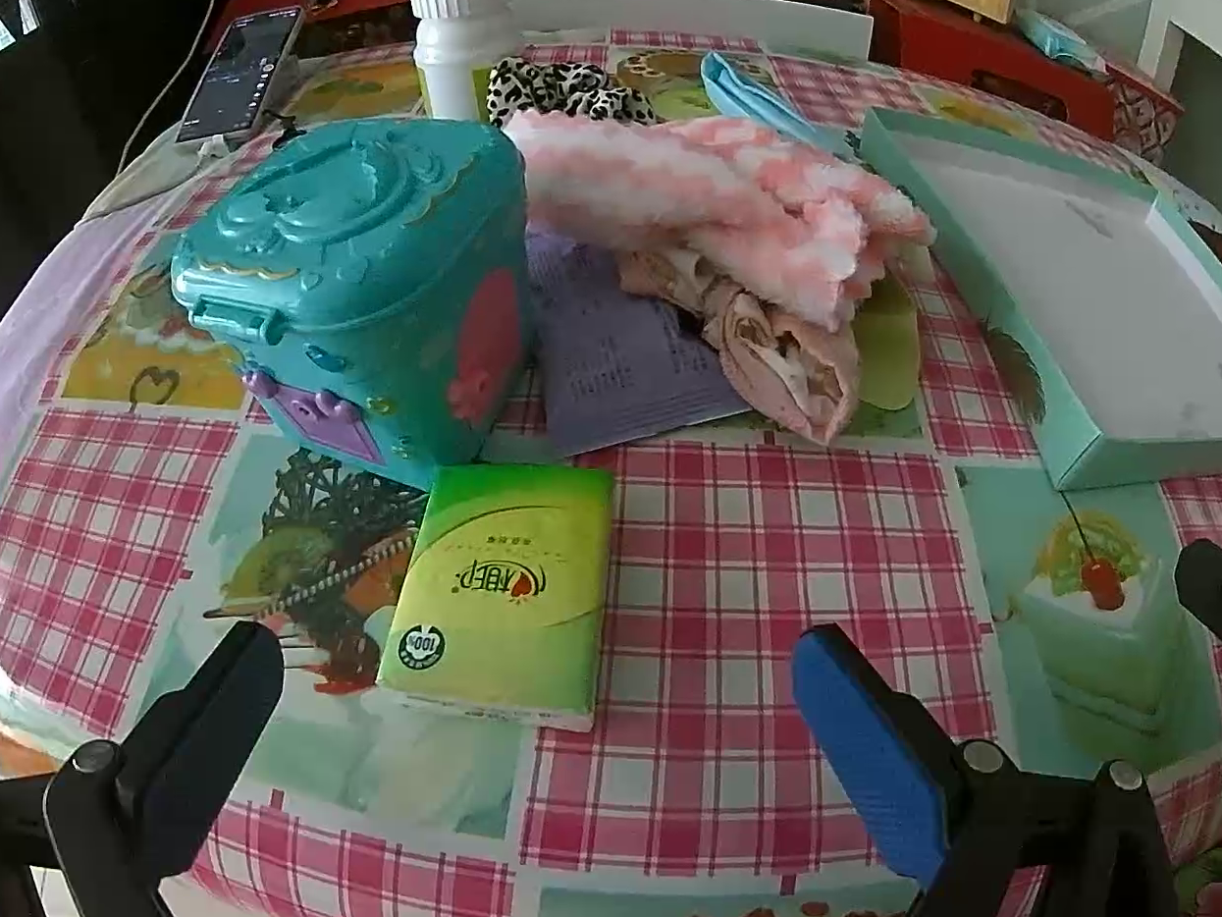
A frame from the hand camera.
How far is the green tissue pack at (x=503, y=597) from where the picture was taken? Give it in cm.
13.4 centimeters

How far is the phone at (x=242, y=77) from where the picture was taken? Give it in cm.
37.6 centimeters

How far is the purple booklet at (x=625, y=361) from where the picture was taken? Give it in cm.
18.3 centimeters

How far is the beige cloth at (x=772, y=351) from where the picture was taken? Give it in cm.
16.1 centimeters

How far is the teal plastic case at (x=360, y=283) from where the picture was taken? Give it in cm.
11.3 centimeters

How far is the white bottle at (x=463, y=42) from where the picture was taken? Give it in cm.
24.8 centimeters

